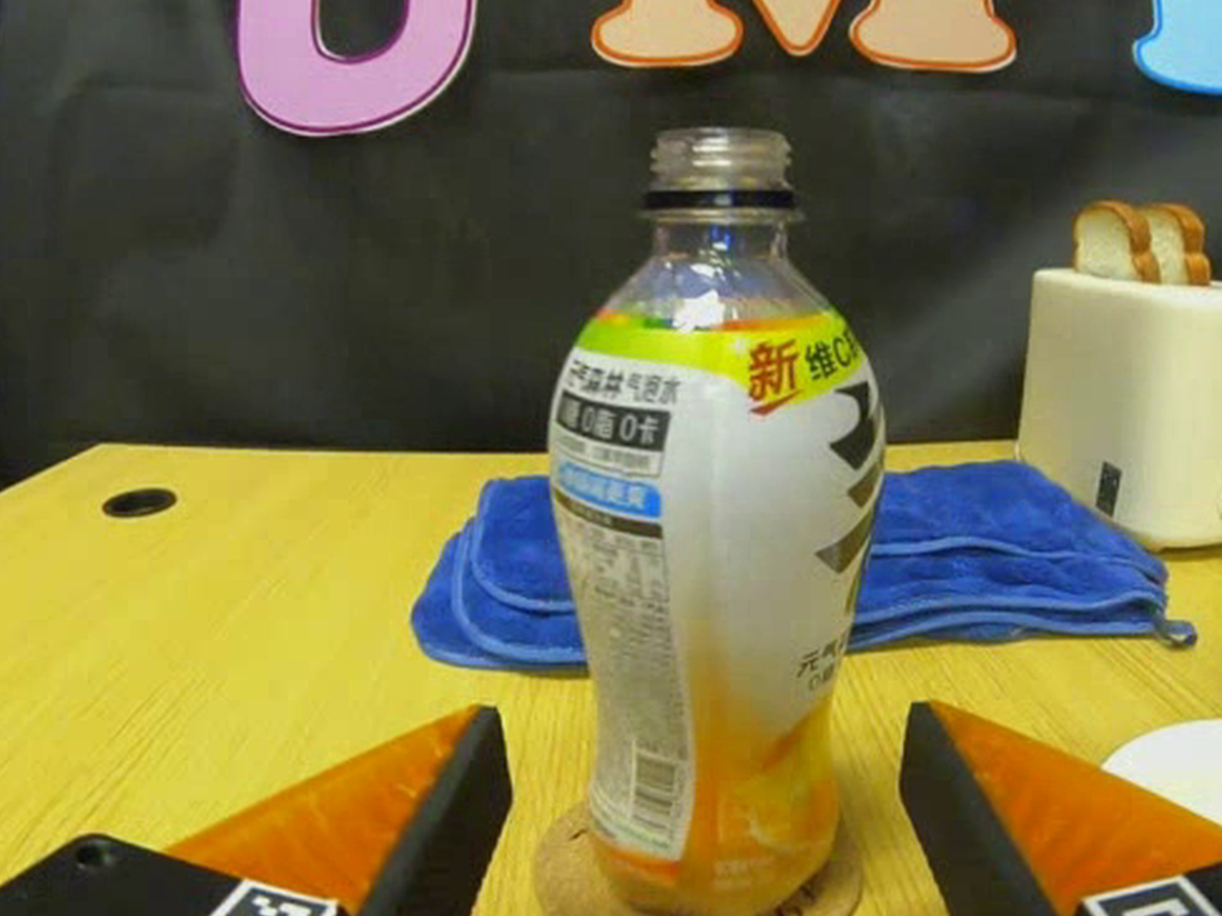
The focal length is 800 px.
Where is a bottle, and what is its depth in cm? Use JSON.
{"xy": [716, 455], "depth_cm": 11.4}
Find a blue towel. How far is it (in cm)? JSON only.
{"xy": [994, 555], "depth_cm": 33.2}
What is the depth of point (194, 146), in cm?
56.0
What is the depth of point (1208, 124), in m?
0.622
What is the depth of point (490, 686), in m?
0.277
